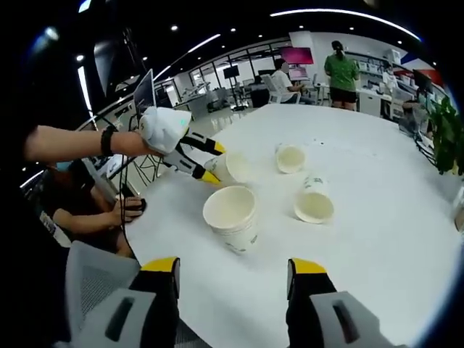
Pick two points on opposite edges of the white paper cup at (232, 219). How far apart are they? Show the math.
Real size ~ 6.3 cm
Endpoints: (206, 221), (255, 219)
Size in pixels = sqrt((255 - 206)**2 + (221 - 219)**2) = 49 px
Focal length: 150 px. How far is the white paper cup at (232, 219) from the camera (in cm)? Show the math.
Distance from the camera = focal length * real size / size in pixels = 150 * 6.3 / 49 = 19.3 cm
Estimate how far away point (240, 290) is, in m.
0.197
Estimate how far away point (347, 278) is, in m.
0.153
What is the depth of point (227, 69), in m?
3.170
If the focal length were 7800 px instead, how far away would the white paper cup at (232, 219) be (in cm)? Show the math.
Distance from the camera = focal length * real size / size in pixels = 7800 * 6.3 / 49 = 1002.9 cm
